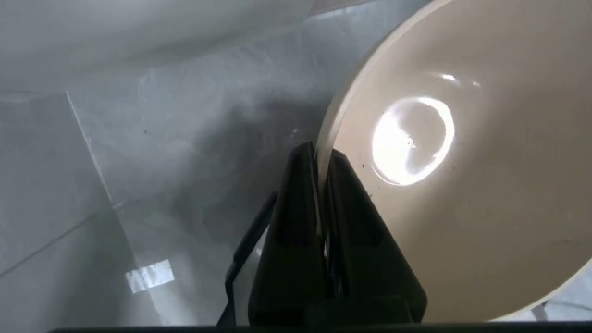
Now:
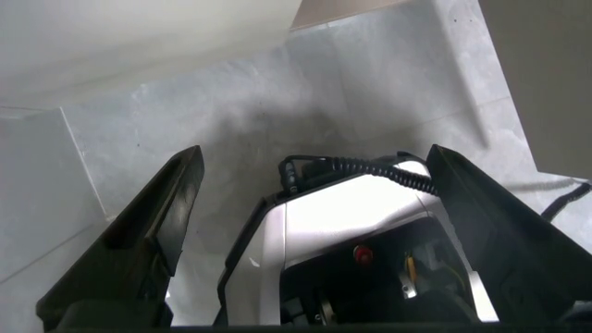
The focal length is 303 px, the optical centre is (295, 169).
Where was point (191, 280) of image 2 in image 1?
[197, 271]
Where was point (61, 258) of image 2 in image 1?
[66, 247]
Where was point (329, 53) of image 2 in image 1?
[346, 40]
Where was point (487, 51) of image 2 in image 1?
hidden
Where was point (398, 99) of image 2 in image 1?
hidden
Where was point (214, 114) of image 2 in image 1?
[223, 101]
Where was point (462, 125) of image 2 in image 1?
hidden
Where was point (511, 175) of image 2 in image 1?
hidden
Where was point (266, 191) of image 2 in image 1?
[276, 182]
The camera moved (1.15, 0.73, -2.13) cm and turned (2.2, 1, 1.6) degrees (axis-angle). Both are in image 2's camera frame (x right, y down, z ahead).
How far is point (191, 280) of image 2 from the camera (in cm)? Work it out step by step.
Same point in image 1: (197, 271)
Lens distortion: small
Without the rotation = (197, 271) rotated by (-2.2, -1, -1.6) degrees = (193, 288)
Shift in y = 288 - 280 = 8 px, too small to triangulate
Estimated depth: about 66.7 cm
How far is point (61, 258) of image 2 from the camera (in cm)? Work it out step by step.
Same point in image 1: (66, 247)
Lens distortion: small
Without the rotation = (66, 247) rotated by (-2.2, -1, -1.6) degrees = (57, 267)
Shift in y = 267 - 258 = 9 px, too small to triangulate
Estimated depth: about 46.5 cm
